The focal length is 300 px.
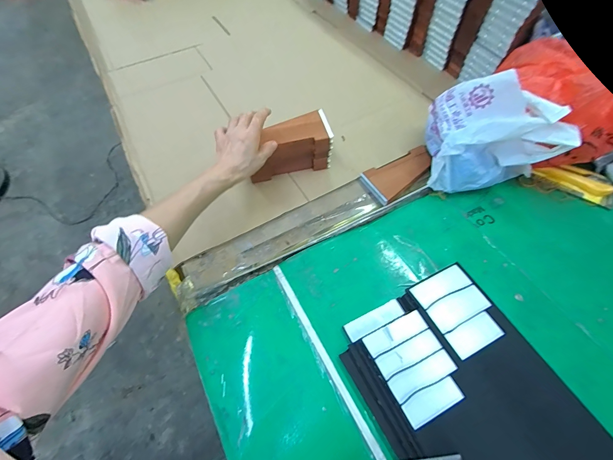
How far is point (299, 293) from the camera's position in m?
0.466

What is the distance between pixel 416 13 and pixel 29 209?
1809 mm

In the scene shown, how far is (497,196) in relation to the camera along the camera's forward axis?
0.559 metres

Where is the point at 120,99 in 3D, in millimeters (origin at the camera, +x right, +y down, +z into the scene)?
(-447, -314, 734)

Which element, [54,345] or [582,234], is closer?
[54,345]

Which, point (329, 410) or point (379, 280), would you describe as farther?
point (379, 280)

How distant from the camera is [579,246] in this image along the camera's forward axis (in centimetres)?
50.3

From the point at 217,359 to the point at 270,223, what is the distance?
230 mm

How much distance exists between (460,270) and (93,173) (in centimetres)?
176.3

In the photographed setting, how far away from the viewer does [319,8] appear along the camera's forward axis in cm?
97.9

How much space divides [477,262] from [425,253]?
80 millimetres

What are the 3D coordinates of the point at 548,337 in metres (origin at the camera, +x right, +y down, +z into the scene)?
(0.330, 0.147, 0.416)

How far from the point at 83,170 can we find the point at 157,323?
989 millimetres

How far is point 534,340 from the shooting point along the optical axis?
411 mm

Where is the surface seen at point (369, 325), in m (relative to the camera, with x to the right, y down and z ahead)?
(0.090, 0.136, 0.431)

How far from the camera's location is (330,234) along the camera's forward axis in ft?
1.715

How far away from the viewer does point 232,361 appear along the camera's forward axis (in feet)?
1.365

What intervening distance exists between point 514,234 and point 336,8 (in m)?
0.870

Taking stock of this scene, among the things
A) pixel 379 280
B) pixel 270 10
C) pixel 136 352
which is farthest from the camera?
pixel 136 352

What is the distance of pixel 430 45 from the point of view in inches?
29.97

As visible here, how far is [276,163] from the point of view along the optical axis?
0.564 metres

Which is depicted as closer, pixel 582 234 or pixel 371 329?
pixel 371 329

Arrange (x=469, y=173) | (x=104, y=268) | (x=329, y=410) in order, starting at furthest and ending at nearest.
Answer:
1. (x=469, y=173)
2. (x=329, y=410)
3. (x=104, y=268)
